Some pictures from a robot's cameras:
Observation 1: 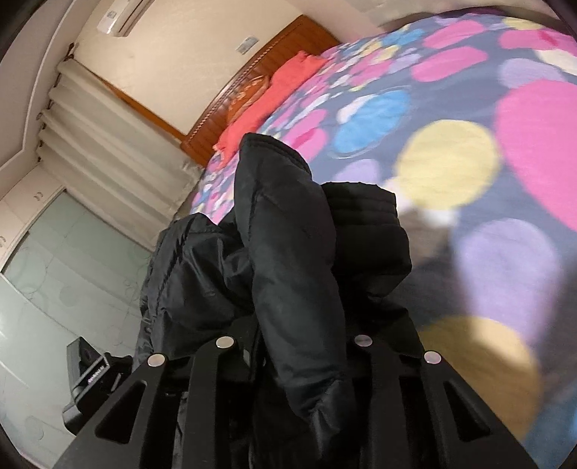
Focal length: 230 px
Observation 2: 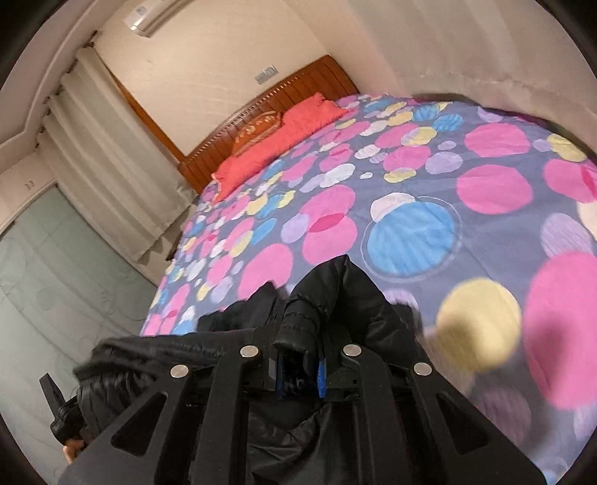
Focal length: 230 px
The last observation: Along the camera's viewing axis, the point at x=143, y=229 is 1799 millimeters out.
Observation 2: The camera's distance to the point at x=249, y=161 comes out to 1205 millimeters.
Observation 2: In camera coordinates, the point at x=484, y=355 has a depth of 151 millimeters.
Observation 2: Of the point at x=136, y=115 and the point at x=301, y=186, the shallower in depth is the point at x=301, y=186.
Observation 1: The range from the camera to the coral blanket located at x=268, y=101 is 1125 millimeters.
